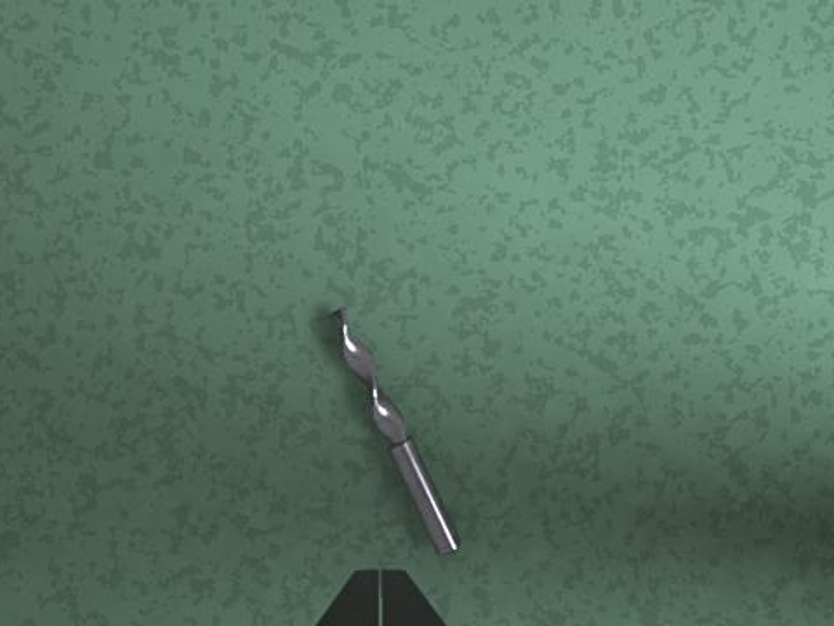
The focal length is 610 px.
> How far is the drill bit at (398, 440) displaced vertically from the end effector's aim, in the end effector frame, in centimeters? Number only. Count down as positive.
-0.1
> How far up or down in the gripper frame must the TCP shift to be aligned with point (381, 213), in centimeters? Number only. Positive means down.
-10.4
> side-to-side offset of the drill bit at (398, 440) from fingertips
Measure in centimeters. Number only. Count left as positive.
-0.9
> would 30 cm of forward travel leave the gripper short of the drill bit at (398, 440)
no
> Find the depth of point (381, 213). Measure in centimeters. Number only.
28.3
